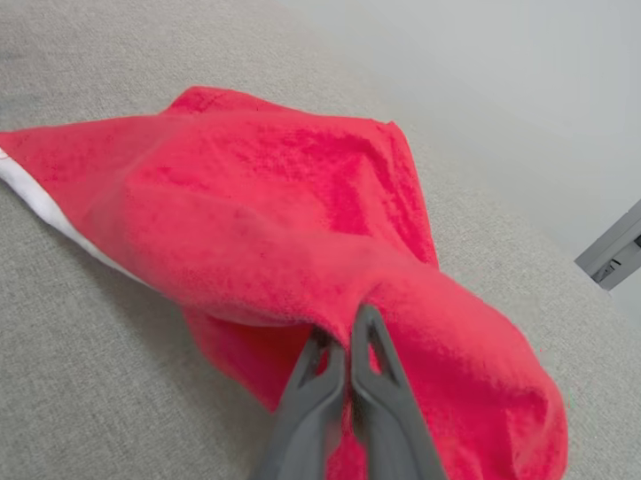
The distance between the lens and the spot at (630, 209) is 23 in.
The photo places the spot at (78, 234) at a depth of 7 in.
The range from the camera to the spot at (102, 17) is 13 in.
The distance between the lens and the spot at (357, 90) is 17 in.
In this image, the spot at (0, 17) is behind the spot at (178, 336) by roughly 5 in.
